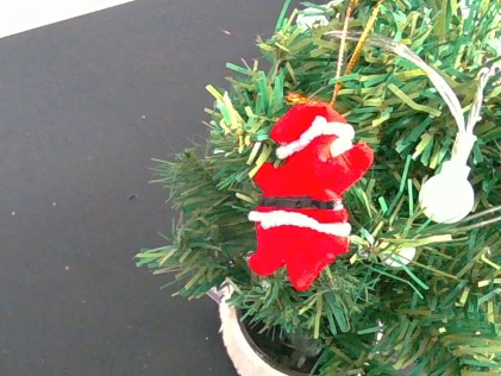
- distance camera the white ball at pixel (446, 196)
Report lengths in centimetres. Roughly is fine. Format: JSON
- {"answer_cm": 14}
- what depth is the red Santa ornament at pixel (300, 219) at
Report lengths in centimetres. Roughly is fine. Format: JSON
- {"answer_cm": 14}
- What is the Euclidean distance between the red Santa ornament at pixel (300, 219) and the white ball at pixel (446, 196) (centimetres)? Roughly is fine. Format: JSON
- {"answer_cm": 4}
